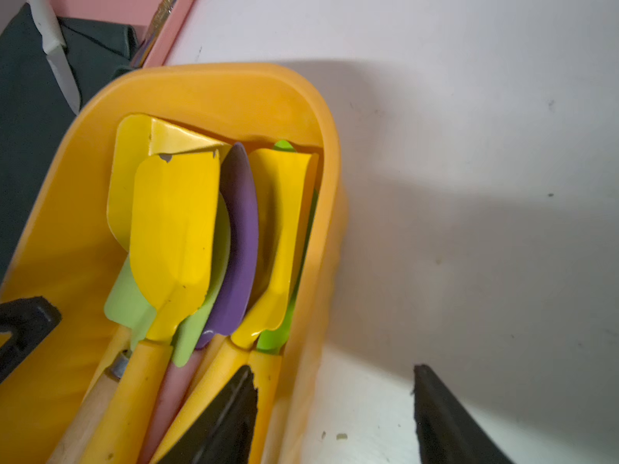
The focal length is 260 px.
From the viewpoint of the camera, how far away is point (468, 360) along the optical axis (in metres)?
0.117

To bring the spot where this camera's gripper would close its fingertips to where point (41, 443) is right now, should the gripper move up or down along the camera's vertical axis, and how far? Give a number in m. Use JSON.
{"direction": "down", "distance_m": 0.054}

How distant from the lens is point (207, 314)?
0.125 meters

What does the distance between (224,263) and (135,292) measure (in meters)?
0.065

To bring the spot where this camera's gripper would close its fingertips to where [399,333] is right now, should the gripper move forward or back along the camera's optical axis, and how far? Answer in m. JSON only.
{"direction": "forward", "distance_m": 0.034}

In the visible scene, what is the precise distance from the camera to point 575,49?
129 mm

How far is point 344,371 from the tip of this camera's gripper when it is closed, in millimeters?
43

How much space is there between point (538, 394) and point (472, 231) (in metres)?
0.072

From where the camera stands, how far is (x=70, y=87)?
0.879 ft

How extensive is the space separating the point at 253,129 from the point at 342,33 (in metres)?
0.101

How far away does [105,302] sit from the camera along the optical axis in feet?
0.533

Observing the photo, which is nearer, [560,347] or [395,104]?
[560,347]

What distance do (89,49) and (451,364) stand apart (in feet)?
1.294

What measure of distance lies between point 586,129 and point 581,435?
0.429 ft

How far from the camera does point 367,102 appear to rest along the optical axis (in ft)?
0.536

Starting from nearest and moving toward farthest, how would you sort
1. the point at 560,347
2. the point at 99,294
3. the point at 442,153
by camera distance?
the point at 560,347, the point at 442,153, the point at 99,294

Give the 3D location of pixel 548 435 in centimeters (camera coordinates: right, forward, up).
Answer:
(10.1, 10.2, -8.0)

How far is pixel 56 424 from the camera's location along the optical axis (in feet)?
0.503

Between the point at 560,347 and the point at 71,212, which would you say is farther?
the point at 71,212

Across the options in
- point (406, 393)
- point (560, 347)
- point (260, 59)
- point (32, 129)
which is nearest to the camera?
point (406, 393)

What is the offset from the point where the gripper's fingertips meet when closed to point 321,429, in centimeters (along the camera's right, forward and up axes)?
(-0.2, 3.6, -4.2)

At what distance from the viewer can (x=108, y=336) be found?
0.171 meters

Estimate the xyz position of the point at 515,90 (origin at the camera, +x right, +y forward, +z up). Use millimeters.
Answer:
(114, 135, 74)

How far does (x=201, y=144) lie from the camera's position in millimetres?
149

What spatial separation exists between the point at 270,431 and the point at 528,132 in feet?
0.570

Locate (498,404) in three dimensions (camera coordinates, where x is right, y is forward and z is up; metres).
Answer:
(0.084, 0.110, -0.072)

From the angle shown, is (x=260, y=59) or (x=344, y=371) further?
(x=260, y=59)
